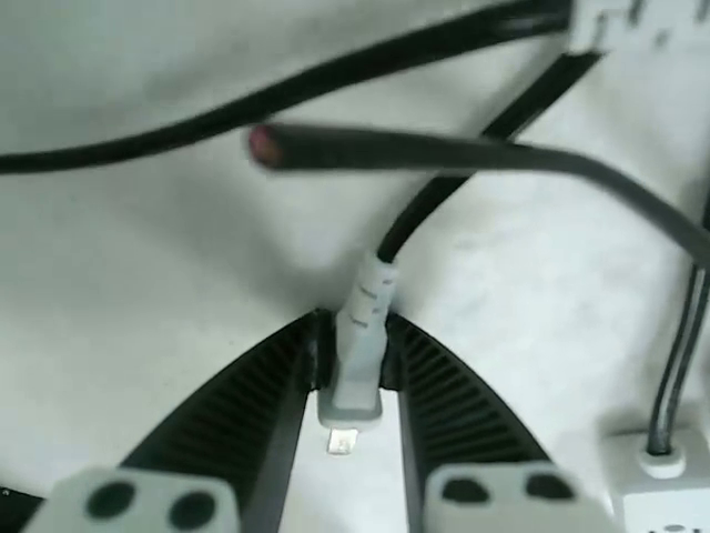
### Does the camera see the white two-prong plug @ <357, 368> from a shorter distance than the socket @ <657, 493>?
yes

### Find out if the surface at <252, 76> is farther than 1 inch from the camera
yes

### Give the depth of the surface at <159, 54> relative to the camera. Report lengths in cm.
8.2

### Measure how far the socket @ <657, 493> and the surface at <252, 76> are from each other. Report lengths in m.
0.148

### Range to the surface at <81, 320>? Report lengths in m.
0.132

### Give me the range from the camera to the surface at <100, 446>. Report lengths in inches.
7.2

